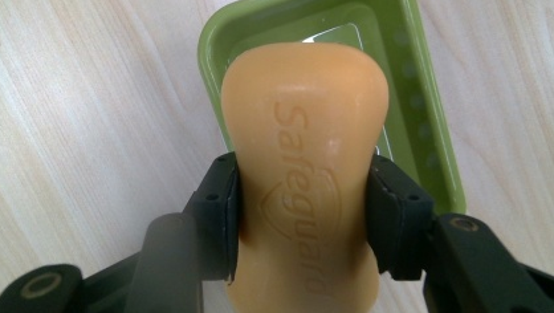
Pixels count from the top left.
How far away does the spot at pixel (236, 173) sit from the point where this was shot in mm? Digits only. 79
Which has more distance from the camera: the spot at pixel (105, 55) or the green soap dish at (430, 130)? spot at pixel (105, 55)
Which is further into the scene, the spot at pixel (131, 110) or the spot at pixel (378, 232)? spot at pixel (131, 110)
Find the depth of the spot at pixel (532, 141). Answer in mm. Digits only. 157
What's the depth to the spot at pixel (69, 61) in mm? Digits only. 156
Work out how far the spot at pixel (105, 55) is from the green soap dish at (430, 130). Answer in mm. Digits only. 168
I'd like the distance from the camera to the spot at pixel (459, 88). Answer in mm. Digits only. 154
